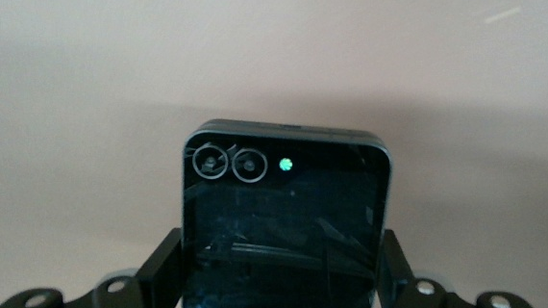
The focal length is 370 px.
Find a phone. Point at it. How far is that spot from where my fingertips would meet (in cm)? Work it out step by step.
Where the fingertips would meet: at (285, 244), depth ≈ 16.4 cm
Phone: at (285, 200), depth ≈ 13.0 cm
Ahead = object depth − fingertip depth = 13.0 − 16.4 = -3.4 cm
Right of the fingertips ≈ 0.2 cm
Down from the fingertips ≈ -2.7 cm
Straight-line distance = √(ahead² + right² + down²) = √((-3.4)² + 0.2² + (-2.7)²) = 4.3 cm
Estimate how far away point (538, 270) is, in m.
0.224
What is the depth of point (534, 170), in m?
0.214
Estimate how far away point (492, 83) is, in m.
0.206
